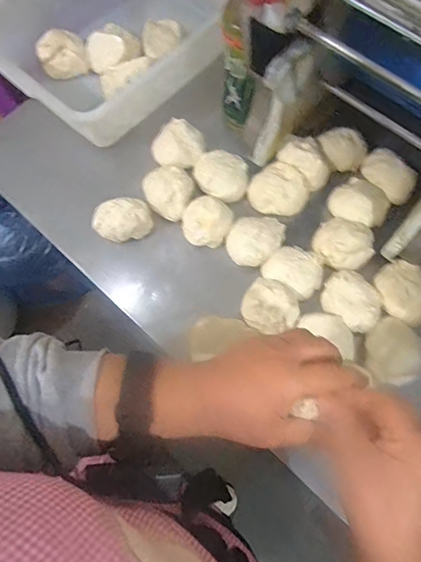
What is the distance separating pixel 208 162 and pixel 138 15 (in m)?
0.373

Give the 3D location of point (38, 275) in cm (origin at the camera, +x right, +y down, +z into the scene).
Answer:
(-46.7, -1.7, 111.9)

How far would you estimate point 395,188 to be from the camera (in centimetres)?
53.8

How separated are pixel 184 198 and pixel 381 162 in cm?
27.8

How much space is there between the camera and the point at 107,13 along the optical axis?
2.325 feet

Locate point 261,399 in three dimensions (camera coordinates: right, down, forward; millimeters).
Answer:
(38, 87, 298)

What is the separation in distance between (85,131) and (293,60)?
0.943 ft

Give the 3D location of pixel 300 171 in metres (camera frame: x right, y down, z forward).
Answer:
(0.123, -0.151, 0.550)

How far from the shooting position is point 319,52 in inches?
17.58

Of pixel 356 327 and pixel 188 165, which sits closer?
pixel 356 327

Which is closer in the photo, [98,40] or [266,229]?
[266,229]

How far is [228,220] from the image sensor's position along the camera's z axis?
543mm

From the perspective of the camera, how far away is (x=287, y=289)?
19.62 inches

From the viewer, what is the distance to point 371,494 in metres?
0.268

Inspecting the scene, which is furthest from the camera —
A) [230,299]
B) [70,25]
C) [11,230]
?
[11,230]

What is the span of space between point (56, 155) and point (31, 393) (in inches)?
18.31

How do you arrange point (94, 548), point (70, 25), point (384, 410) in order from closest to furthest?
point (94, 548) < point (384, 410) < point (70, 25)

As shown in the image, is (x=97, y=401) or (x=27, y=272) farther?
(x=27, y=272)

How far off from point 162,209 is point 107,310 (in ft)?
2.775

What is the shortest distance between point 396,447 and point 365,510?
4.6 centimetres

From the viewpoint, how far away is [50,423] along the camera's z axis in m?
0.292

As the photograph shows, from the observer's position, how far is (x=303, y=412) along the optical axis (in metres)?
0.318

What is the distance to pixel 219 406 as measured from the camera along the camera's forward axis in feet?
0.993
